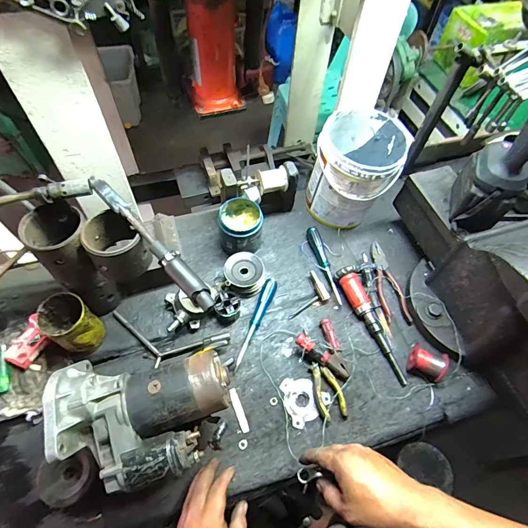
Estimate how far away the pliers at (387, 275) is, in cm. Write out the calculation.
Edges: (378, 243), (403, 318)
True size parallel to the image plane ≈ 16.9 cm
Size in the image = sqrt((403 - 378)^2 + (318 - 243)^2) = 79 px
Focal length ≈ 350 px
Distance from the camera = focal length * true size / size in the image = 350 * 16.9 / 79 = 74.9 cm
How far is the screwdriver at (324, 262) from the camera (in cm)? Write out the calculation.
Edges: (308, 227), (342, 303)
True size parallel to the image plane ≈ 18.0 cm
Size in the image = sqrt((342 - 308)^2 + (303 - 227)^2) = 83 px
Distance from the camera = focal length * true size / size in the image = 350 * 18.0 / 83 = 75.9 cm
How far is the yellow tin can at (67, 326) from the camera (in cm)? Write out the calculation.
Edges: (46, 298), (94, 351)
True size parallel to the image plane ≈ 12.5 cm
Size in the image = sqrt((94 - 46)^2 + (351 - 298)^2) = 72 px
Distance from the camera = focal length * true size / size in the image = 350 * 12.5 / 72 = 60.8 cm
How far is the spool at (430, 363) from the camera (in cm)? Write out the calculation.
Edges: (408, 356), (448, 372)
True size parallel to the image plane ≈ 7.9 cm
Size in the image = sqrt((448 - 408)^2 + (372 - 356)^2) = 43 px
Distance from the camera = focal length * true size / size in the image = 350 * 7.9 / 43 = 64.3 cm
